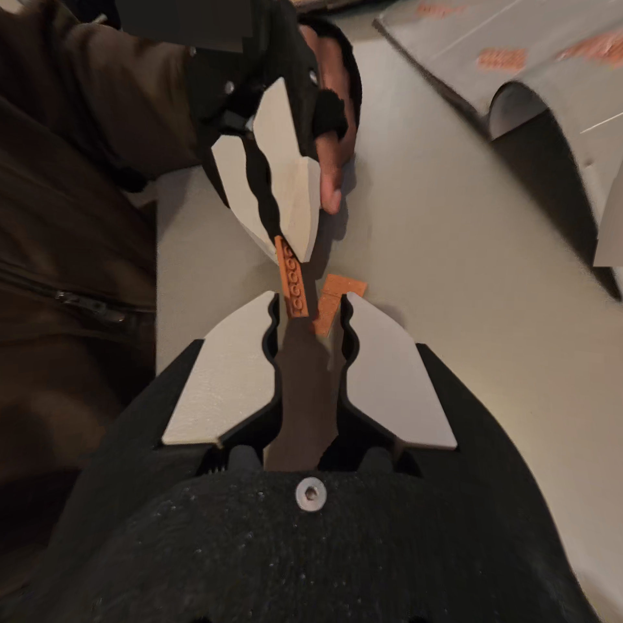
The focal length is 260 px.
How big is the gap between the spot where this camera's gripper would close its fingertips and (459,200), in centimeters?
14.1

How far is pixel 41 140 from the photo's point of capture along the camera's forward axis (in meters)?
0.23

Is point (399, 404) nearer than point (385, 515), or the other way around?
point (385, 515)

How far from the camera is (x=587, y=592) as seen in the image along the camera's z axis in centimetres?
12.7

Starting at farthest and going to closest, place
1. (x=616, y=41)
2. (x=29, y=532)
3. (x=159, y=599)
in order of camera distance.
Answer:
(x=29, y=532) > (x=616, y=41) > (x=159, y=599)

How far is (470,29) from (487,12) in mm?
18

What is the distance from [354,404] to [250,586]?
0.04m

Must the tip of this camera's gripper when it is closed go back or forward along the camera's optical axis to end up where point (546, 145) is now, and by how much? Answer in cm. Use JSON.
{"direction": "forward", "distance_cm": 3.7}

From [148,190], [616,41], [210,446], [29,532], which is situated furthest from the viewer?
[148,190]

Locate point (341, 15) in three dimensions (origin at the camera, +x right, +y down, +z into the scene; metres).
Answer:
(0.032, -0.319, 0.281)

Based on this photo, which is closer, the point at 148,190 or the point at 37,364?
the point at 37,364

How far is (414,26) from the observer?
239 millimetres

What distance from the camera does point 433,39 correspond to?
0.23 m

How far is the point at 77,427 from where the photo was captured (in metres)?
0.19

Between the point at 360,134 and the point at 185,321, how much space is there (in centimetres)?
23.6

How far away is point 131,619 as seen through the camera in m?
0.04

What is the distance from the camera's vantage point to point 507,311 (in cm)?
16.6

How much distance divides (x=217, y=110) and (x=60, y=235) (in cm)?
17.6

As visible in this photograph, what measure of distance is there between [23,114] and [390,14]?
34.4 centimetres

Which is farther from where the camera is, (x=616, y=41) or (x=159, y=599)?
(x=616, y=41)

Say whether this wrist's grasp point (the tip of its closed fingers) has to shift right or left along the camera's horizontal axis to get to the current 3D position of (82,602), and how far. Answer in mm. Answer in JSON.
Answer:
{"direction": "left", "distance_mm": 33}

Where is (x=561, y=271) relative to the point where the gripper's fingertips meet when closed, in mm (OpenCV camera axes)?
(155, -16, 17)

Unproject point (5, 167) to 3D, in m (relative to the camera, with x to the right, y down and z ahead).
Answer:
(-0.235, -0.111, 0.201)

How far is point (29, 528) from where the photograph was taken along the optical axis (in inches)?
7.12

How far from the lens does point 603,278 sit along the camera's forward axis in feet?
0.51

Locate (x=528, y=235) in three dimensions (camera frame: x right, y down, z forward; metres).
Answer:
(0.143, -0.050, 0.172)

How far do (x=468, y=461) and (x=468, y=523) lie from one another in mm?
16
